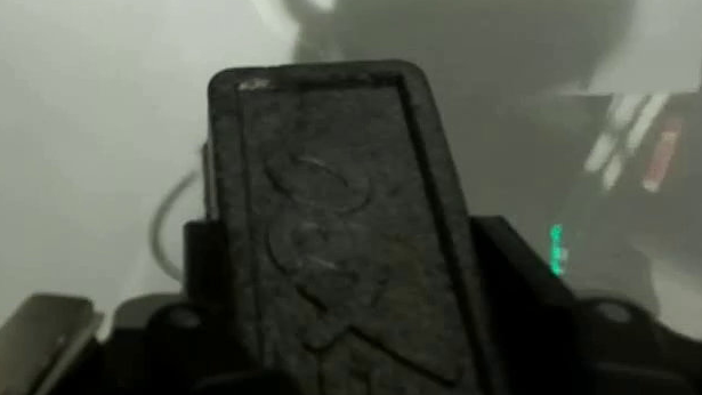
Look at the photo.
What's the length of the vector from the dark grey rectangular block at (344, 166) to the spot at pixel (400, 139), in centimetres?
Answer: 1.4
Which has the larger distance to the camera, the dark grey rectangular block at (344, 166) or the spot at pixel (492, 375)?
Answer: dark grey rectangular block at (344, 166)
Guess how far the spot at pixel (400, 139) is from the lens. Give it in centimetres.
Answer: 17.4
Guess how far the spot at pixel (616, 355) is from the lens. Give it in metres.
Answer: 0.123
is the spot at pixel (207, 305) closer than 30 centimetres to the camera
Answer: Yes
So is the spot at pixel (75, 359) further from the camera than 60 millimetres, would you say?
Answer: Yes
